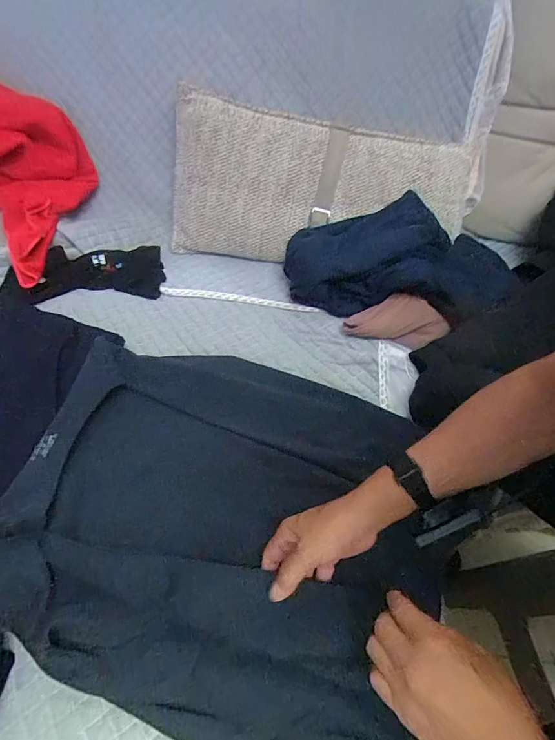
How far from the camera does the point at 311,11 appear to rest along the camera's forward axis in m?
0.782

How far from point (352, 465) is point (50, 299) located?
638 mm

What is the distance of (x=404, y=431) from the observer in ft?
1.904

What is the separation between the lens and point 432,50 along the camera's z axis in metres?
0.793

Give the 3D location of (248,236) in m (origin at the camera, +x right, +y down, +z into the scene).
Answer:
(-0.063, -0.288, 0.848)

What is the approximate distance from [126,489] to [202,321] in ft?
1.150

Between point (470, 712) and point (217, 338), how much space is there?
0.598 metres

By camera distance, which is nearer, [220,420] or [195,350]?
[220,420]

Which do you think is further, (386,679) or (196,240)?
(196,240)

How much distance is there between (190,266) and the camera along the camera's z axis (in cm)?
86.8

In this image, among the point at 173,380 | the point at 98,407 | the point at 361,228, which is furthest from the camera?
the point at 361,228

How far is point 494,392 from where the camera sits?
410mm

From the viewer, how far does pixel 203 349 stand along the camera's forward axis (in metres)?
0.710

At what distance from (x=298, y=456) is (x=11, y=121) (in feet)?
2.886

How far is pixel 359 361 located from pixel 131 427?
388 millimetres

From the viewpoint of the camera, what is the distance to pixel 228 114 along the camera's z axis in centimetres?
78.5

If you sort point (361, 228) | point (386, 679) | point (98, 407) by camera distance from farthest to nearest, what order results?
1. point (361, 228)
2. point (98, 407)
3. point (386, 679)

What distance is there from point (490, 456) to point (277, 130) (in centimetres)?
72.4

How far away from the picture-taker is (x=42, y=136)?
0.828 metres

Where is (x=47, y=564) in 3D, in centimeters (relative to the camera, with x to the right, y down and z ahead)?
(-26.0, 21.9, 44.6)

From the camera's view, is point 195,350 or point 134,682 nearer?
point 134,682

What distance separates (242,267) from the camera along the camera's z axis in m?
0.859

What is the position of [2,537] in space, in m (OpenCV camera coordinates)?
(-0.310, 0.189, 0.445)
